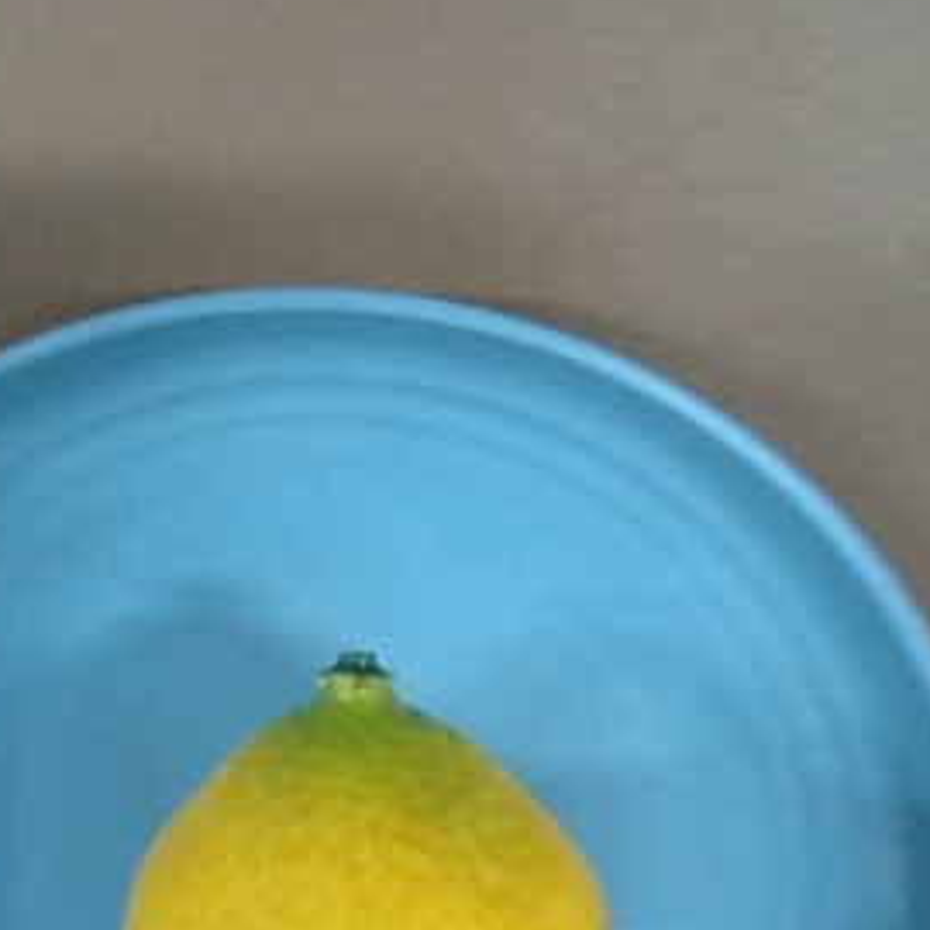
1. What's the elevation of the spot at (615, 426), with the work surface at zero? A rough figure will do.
It's 18 mm up.
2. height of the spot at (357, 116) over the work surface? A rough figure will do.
Its height is 0 mm.
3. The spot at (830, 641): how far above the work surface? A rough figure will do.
Its height is 17 mm.
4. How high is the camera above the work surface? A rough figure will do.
It's 196 mm up.
